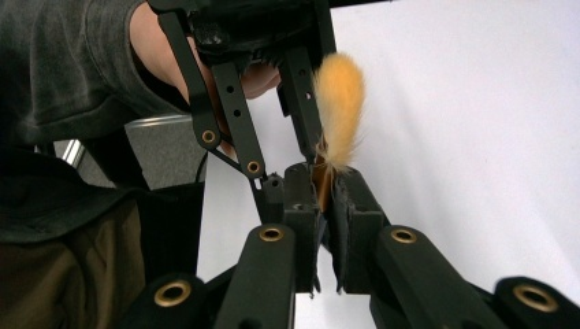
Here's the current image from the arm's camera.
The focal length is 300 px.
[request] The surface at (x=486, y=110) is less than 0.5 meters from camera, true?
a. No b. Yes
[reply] b
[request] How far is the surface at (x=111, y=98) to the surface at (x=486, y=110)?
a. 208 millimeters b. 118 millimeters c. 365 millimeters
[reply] c
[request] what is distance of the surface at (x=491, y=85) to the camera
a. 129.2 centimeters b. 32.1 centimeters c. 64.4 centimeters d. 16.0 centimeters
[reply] b
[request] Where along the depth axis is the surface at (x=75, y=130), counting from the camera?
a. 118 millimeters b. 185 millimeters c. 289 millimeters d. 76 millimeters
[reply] c
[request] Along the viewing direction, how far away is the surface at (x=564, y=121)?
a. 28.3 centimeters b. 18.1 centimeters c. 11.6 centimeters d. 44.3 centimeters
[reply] a
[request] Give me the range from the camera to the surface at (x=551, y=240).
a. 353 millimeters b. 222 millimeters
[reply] b
